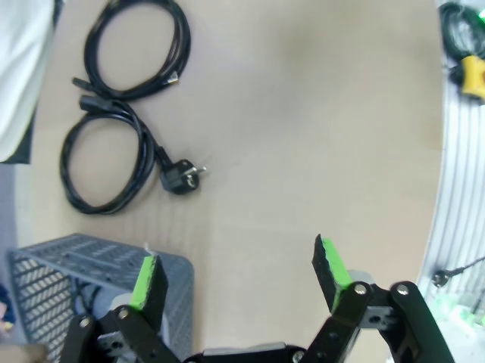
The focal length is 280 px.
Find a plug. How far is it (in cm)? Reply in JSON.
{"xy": [179, 177], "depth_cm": 29.3}
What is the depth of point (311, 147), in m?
0.307
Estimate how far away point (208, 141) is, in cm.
31.8
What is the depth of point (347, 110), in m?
0.300
